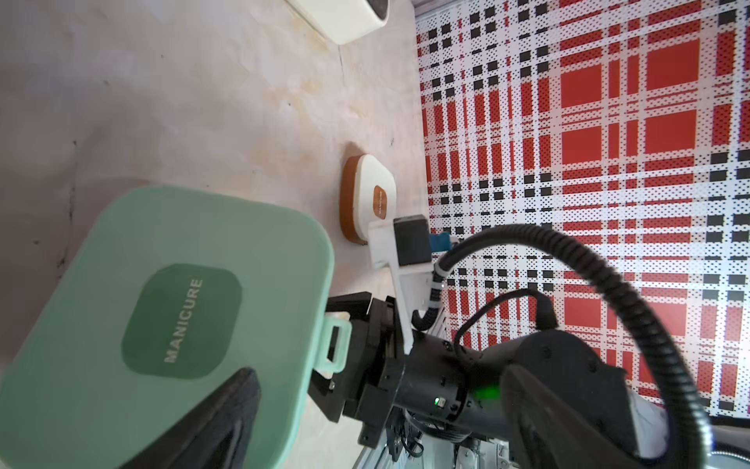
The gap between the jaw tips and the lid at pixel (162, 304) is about 9 cm.
